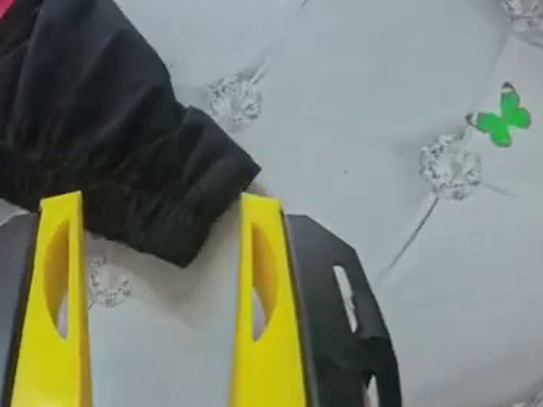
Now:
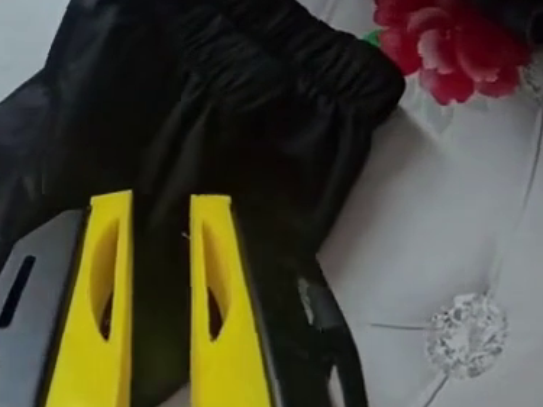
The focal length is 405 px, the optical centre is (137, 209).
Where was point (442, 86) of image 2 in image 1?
out of view
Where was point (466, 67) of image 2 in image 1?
out of view
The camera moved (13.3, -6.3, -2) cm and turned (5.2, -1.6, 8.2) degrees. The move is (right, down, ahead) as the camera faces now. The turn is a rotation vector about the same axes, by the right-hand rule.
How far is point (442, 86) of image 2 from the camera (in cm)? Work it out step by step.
Same point in image 1: out of view, so can't triangulate
Depth ≈ 15.4 cm
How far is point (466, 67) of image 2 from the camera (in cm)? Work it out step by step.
Same point in image 1: out of view, so can't triangulate
Depth ≈ 14.9 cm
